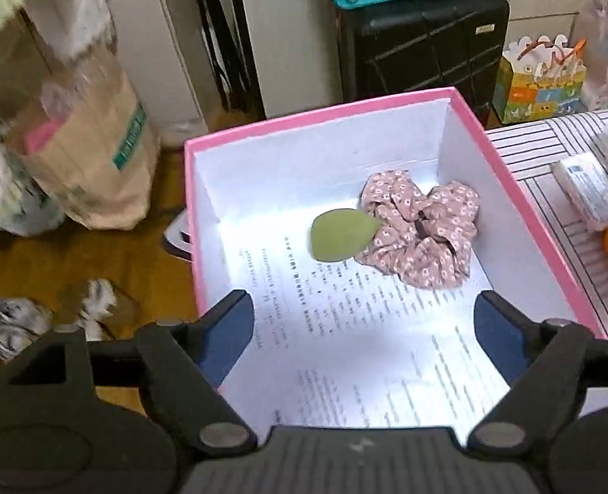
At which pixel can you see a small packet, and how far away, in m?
[584, 184], 0.369 m

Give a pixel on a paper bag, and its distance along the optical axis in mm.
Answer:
(89, 152), 887 mm

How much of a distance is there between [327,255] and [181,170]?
1.075 metres

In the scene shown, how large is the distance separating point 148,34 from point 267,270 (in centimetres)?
93.3

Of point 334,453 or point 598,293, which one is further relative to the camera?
point 598,293

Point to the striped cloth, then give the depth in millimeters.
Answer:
(562,137), 426 millimeters

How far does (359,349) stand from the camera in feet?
1.111

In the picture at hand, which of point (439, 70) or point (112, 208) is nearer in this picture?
point (439, 70)

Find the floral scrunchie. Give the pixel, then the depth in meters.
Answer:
(420, 235), 0.351 meters

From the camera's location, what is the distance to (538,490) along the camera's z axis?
0.046m

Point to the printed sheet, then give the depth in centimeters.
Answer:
(354, 342), 34.2 centimeters

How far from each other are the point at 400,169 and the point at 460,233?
8.3cm

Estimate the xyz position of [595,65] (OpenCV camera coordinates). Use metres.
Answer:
(0.821, -0.498, 1.072)

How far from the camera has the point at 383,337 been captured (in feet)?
1.121

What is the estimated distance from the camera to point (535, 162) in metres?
0.415

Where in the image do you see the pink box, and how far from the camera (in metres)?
(524,203), 0.268 metres

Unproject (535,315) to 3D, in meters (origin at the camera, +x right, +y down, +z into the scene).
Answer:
(0.152, 0.049, 0.285)

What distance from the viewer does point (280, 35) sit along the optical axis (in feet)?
3.289

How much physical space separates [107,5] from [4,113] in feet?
1.397

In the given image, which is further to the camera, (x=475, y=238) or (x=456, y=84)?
(x=456, y=84)

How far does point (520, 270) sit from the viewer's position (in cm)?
29.1

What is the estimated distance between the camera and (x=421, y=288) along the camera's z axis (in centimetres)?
35.7

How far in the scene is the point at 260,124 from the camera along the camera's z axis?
322mm
